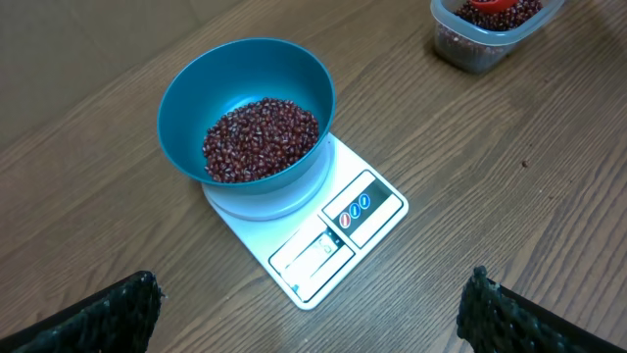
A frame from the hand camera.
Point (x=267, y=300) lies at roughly 313 millimeters from the camera.
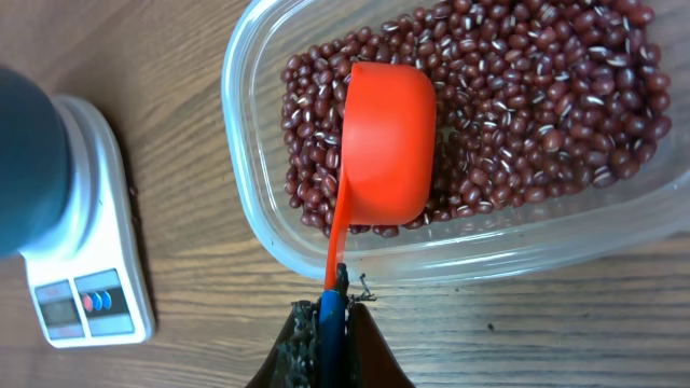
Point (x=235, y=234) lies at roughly 242 millimeters from the camera.
